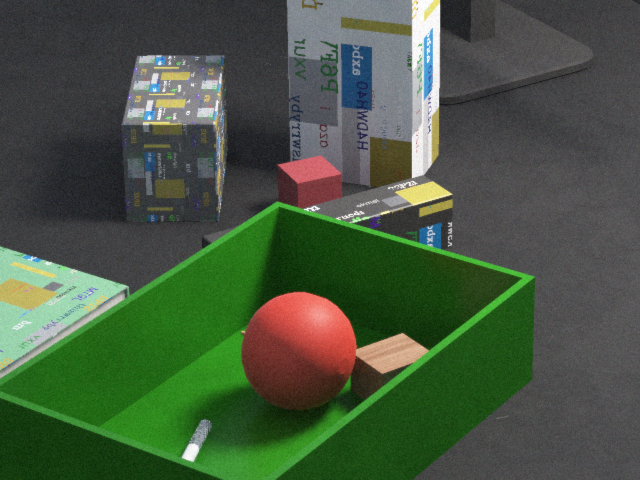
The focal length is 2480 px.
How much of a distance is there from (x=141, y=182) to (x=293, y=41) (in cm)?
15.5

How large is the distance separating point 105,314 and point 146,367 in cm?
6.3

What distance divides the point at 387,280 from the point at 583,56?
19.29 inches

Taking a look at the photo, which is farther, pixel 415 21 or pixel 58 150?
pixel 58 150

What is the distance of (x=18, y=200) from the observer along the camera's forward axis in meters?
1.85

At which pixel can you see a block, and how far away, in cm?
(308, 182), 178.9 cm

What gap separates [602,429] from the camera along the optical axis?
1.54m

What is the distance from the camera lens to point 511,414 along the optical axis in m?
1.56

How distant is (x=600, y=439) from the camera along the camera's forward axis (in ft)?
5.03

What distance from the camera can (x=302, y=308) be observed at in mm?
1533

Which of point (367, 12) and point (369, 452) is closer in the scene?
point (369, 452)

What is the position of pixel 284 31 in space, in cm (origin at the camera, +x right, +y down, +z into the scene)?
(-3.1, -18.0, 213.8)

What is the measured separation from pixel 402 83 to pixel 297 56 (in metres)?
0.08

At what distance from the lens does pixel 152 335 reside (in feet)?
5.16

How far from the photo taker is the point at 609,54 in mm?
2083

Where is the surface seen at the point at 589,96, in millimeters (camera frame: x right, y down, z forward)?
(218, -116, 2005)

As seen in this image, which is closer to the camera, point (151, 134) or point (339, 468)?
point (339, 468)

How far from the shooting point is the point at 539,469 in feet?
4.93
